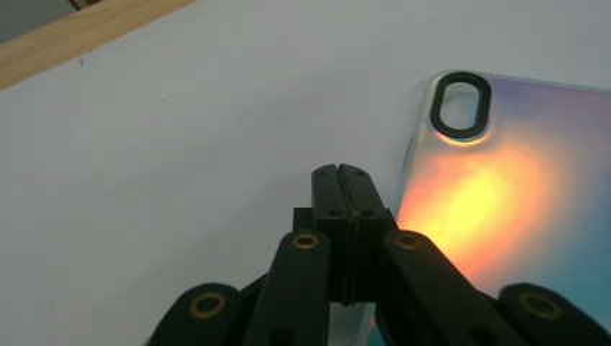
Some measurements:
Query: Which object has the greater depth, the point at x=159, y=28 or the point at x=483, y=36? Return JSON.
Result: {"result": "point at x=159, y=28"}
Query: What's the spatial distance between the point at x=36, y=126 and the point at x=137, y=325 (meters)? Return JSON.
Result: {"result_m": 0.120}
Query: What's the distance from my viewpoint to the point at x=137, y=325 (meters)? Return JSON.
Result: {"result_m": 0.103}
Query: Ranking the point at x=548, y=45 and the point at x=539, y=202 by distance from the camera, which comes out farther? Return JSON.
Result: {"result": "point at x=548, y=45"}
